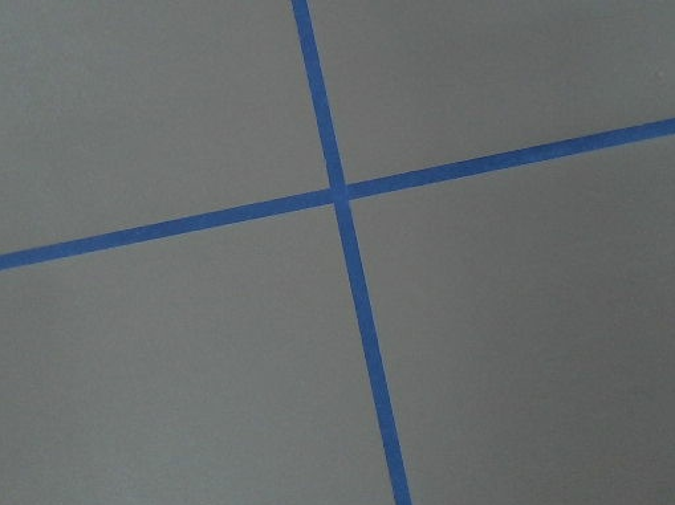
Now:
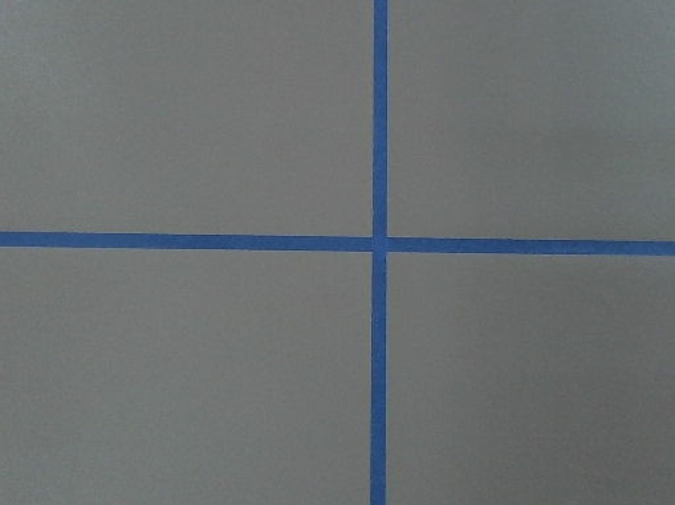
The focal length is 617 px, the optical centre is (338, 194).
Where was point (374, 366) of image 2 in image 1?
[360, 320]
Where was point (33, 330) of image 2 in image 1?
[17, 353]
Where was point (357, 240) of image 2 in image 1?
[315, 195]
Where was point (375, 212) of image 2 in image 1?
[328, 161]
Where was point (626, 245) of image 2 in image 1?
[607, 137]
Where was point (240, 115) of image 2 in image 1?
[166, 92]
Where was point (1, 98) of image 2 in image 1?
out of view
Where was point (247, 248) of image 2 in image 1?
[204, 227]
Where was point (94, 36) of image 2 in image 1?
[2, 44]
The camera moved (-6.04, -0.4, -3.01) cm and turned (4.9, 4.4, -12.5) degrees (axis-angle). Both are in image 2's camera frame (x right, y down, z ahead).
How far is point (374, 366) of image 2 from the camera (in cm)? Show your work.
Match in image 1: (360, 320)
Lens distortion: small
Without the rotation = (360, 320) rotated by (-4.9, -4.4, 12.5) degrees = (279, 373)
Shift in x = 279 − 374 = -95 px
Pixels from centre = 279 − 338 = -59 px
Depth = (focal length × move right − pixels from centre × move ahead) / shift = (617 × (-6.04) − (-59) × (-3.01)) / (-95) = (-3726.68 − 177.59) / (-95) = -3904.27 / (-95) = 41.1 cm
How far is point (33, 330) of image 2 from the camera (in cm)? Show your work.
Match in image 1: (17, 353)
Lens distortion: small
Without the rotation = (17, 353) rotated by (-4.9, -4.4, 12.5) degrees = (-89, 335)
Shift in x = -89 − 33 = -122 px
Pixels from centre = -89 − 338 = -427 px
Depth = (focal length × move right − pixels from centre × move ahead) / shift = (617 × (-6.04) − (-427) × (-3.01)) / (-122) = (-3726.68 − 1285.27) / (-122) = -5011.95 / (-122) = 41.1 cm
